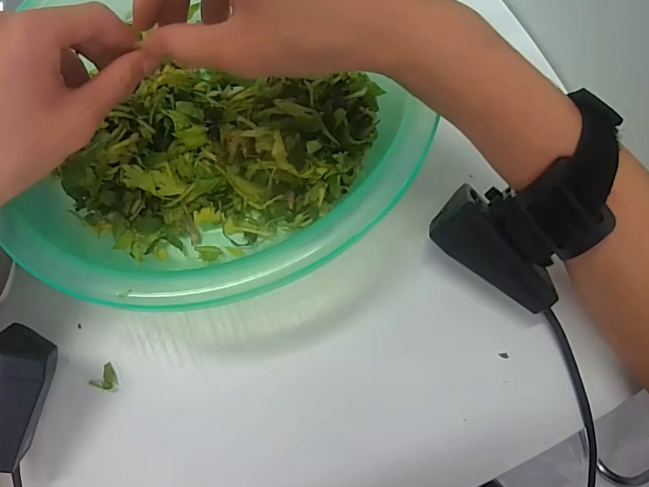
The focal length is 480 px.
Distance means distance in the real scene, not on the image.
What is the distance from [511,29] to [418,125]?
0.591ft

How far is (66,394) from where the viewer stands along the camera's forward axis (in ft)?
0.726

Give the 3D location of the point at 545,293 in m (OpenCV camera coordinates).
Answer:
(0.111, 0.023, 0.218)

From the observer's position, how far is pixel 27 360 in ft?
0.554

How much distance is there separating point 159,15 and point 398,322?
193 mm

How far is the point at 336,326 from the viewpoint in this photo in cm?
23.8

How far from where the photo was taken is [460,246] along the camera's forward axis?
220mm

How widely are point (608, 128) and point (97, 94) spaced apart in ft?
0.697

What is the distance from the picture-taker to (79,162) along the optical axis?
22.0 cm

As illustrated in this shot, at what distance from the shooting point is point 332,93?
0.237m

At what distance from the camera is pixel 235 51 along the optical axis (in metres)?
0.169

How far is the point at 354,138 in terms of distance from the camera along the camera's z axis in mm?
232

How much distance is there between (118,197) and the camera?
235mm

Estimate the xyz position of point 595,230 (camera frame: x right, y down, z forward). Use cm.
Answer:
(10.6, -0.6, 16.4)

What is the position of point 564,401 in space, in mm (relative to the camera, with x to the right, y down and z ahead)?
(135, 85, 229)
